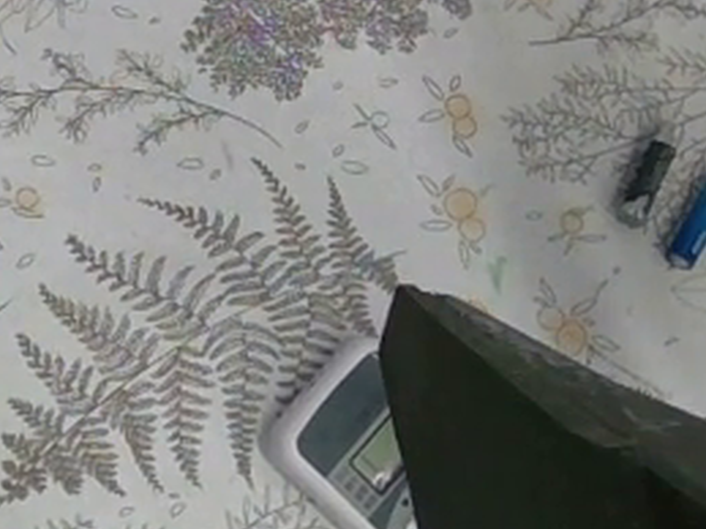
What's the depth to point (372, 224)? (in meters) about 0.426 metres
Check: point (467, 44) nearer than 0.2 metres to camera? Reply YES or NO. NO
Tell me how far into the scene point (227, 96) sits, measured from the camera. (in meters) about 0.414 metres
what depth is point (102, 102) at
(in meters) about 0.397 metres
Point (238, 42) is how far from the camera? (in meters) about 0.419 metres
